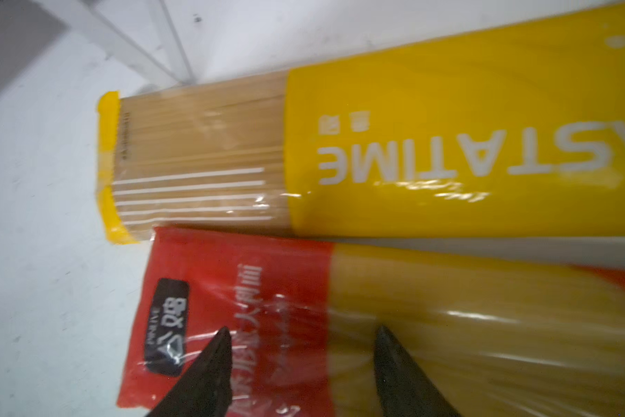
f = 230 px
- From the camera's viewpoint, should the yellow pack at (440, 144) be moved left or right to close the sideways gap to the red pack at (259, 288)?
[A] right [B] left
- [B] left
- If something is placed just right of the red pack at (259, 288) in the picture, is it on the side of the red pack at (259, 288) that faces the yellow pack at (440, 144)?
[A] yes [B] no
- [A] yes
